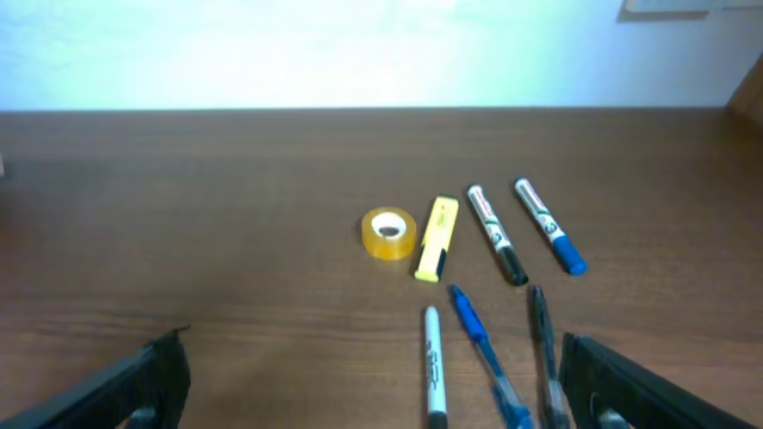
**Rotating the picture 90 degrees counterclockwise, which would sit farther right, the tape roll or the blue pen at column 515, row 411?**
the blue pen

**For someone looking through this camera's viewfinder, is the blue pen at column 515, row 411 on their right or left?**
right

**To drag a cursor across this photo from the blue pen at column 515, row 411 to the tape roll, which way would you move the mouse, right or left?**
left

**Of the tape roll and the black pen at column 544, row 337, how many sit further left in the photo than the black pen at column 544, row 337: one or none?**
one

